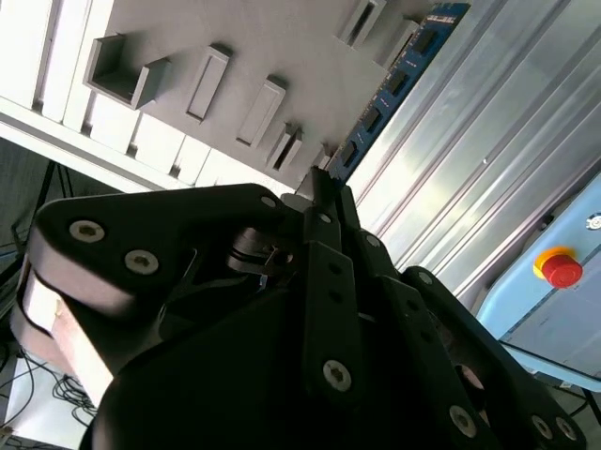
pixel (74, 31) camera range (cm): 27
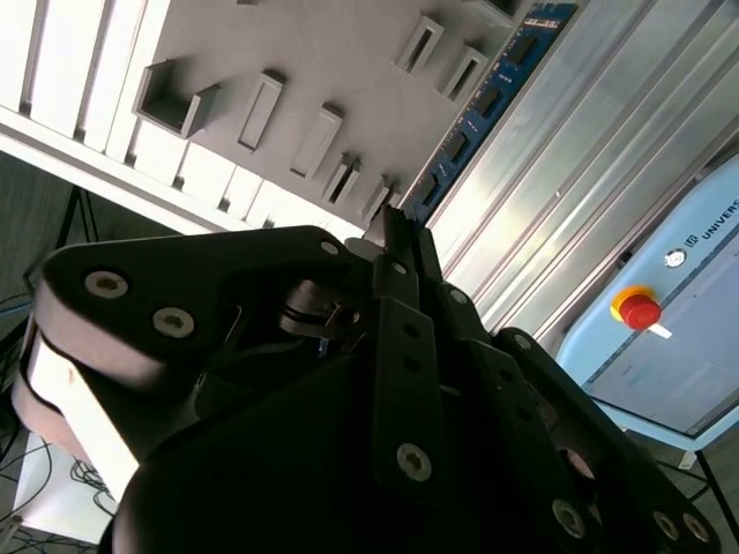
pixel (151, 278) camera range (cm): 8
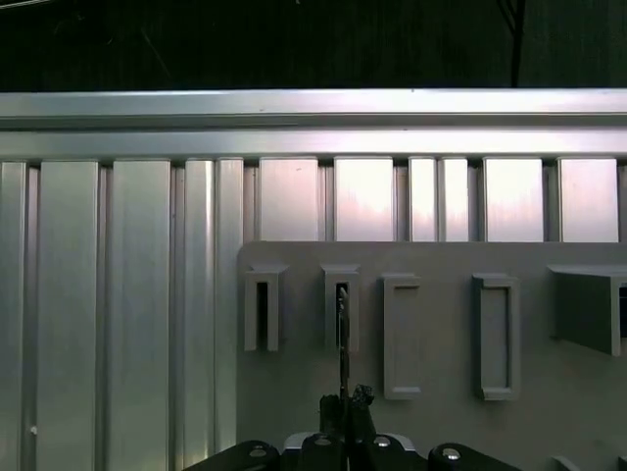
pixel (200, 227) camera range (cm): 20
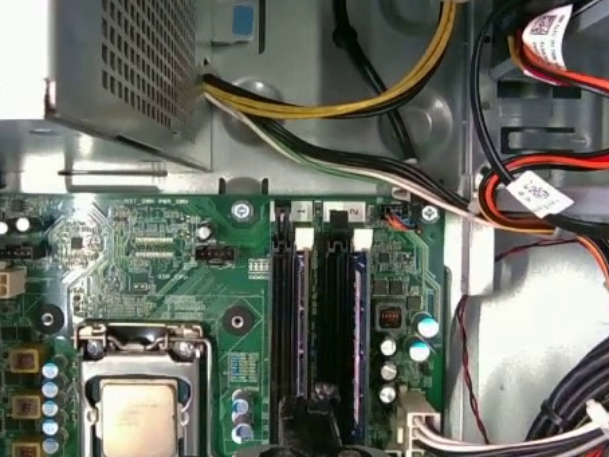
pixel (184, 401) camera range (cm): 20
